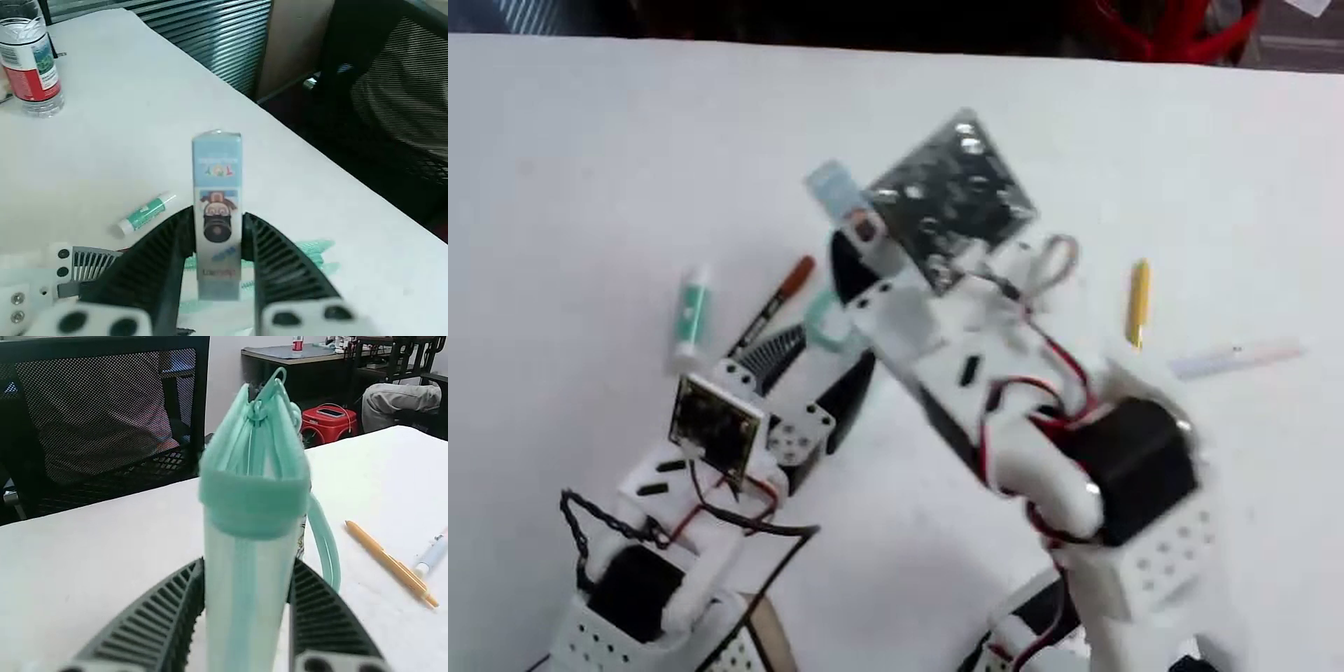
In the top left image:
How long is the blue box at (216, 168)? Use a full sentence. The span of the blue box at (216, 168) along its longest direction is 7.2 centimetres.
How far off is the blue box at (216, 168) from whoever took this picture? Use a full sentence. From the lens, the blue box at (216, 168) is about 12.1 centimetres away.
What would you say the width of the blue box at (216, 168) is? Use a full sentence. In reality, the blue box at (216, 168) is 1.9 centimetres wide.
